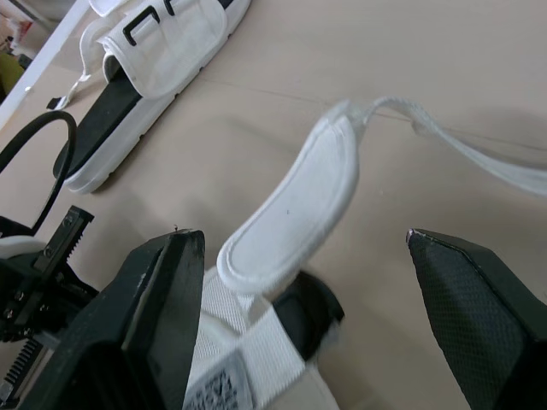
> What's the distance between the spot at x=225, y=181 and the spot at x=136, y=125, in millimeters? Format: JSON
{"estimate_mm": 116}
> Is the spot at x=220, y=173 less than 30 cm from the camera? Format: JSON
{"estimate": true}
